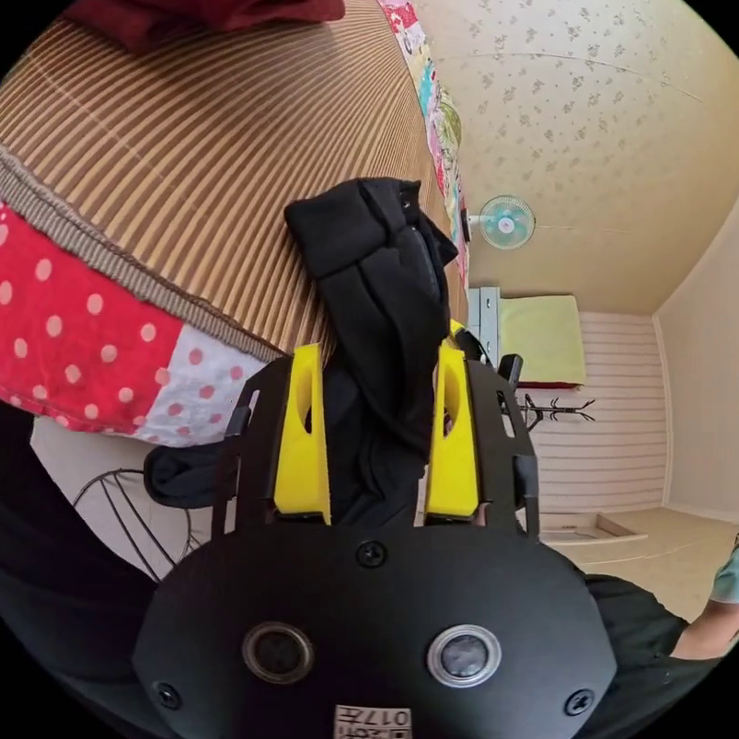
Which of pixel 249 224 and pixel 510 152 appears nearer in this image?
pixel 249 224

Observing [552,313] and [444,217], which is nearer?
[444,217]

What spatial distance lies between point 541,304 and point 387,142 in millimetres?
2850

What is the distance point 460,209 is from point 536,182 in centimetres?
67.4

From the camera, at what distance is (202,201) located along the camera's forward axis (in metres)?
0.12

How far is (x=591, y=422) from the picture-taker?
2184 millimetres

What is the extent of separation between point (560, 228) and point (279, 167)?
99.11 inches

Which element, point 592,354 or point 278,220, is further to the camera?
point 592,354

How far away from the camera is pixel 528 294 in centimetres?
258.6

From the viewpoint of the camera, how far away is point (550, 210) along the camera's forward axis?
1.54 meters

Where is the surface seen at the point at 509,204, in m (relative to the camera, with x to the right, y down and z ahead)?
(0.959, -1.127, 1.404)

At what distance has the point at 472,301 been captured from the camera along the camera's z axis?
8.697ft

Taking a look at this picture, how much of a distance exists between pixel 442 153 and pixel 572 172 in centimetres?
117.8

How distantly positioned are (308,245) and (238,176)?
0.08 meters

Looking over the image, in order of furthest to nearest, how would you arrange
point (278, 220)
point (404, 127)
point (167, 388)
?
point (404, 127) → point (278, 220) → point (167, 388)

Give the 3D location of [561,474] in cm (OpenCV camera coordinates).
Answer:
(204.4, 116.5, 220.6)

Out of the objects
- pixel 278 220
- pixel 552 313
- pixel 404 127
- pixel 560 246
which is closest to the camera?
pixel 278 220

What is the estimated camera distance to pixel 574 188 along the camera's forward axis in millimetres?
1268

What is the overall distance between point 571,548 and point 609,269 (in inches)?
103.29

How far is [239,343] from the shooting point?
0.16 m

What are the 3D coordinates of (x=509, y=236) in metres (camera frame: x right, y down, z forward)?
(1.014, -0.955, 1.566)

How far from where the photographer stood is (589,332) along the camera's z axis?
240.8 centimetres

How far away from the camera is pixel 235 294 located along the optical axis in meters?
0.15
